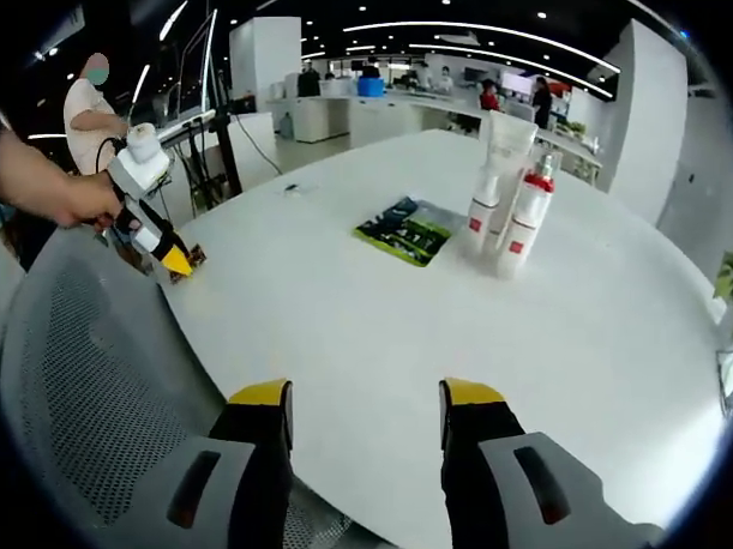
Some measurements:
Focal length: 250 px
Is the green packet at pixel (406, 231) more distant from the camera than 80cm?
no

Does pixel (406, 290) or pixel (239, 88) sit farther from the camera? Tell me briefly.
It would be pixel (239, 88).

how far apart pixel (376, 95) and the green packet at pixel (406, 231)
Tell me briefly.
It comes to 300cm.

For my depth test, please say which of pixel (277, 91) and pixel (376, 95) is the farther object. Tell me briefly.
Pixel (277, 91) is further away.

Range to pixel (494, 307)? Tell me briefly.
About 26cm from the camera.

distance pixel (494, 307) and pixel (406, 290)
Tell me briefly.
Roughly 10cm in a straight line.

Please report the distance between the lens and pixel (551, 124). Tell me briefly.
Roughly 277cm.

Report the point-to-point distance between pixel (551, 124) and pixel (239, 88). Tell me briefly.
Somewhere around 552cm.

